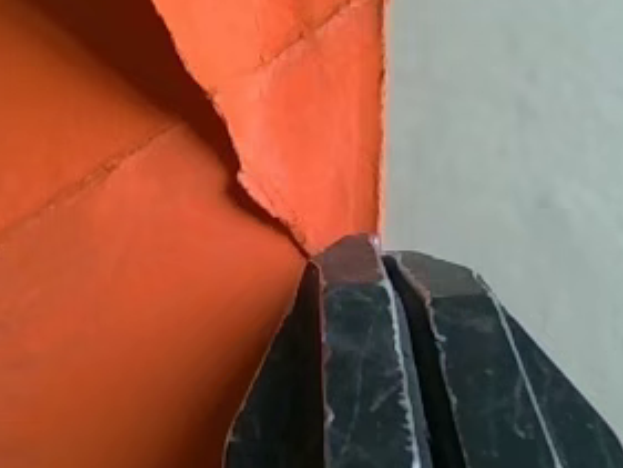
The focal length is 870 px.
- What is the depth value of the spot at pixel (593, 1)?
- About 11.9cm
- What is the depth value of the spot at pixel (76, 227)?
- About 10.8cm
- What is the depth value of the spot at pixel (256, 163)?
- About 10.9cm
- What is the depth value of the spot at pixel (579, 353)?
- About 10.1cm
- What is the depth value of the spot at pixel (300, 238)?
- About 10.5cm
